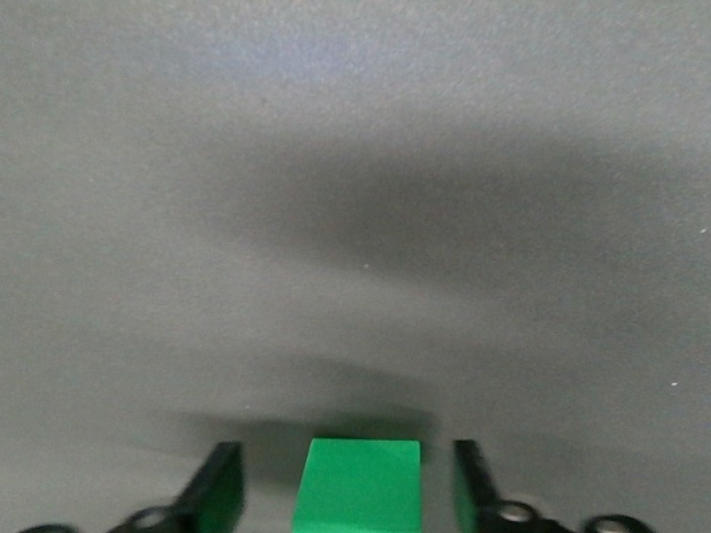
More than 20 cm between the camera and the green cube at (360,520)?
No.

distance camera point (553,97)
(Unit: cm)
12.3

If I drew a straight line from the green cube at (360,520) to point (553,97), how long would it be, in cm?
11.5

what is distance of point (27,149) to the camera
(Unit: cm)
14.0

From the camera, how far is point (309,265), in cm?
14.4

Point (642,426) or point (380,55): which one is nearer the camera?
point (380,55)

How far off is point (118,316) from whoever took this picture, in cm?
15.5

